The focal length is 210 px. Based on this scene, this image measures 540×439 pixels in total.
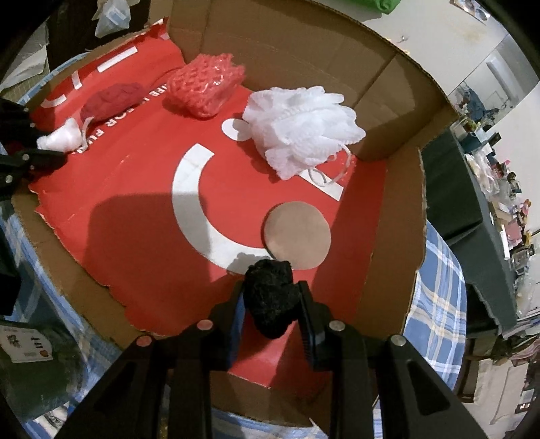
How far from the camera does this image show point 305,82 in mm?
178

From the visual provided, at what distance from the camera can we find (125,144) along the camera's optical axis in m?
0.138

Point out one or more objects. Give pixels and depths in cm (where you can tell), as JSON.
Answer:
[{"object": "cluttered dark table", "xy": [479, 189]}, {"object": "black fuzzy ball", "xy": [271, 297], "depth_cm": 10.0}]

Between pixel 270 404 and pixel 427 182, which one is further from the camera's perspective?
pixel 427 182

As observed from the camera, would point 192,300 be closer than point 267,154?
Yes

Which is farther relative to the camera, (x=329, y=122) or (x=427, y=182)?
(x=427, y=182)

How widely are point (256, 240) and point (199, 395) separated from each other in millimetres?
113

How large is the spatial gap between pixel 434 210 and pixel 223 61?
0.766 m

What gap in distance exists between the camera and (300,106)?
0.133m

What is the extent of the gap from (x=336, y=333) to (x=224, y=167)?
0.144 metres

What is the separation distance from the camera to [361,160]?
0.224 m

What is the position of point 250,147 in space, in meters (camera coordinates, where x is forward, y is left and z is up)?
(0.178, 0.019, 0.080)

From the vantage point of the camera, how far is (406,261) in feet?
0.339

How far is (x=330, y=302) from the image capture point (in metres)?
0.136

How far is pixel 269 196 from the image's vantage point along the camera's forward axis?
0.543 ft

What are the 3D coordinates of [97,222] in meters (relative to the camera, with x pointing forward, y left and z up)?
(0.111, 0.125, 0.009)

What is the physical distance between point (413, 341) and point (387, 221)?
0.140 meters

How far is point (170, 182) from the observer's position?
5.53 inches
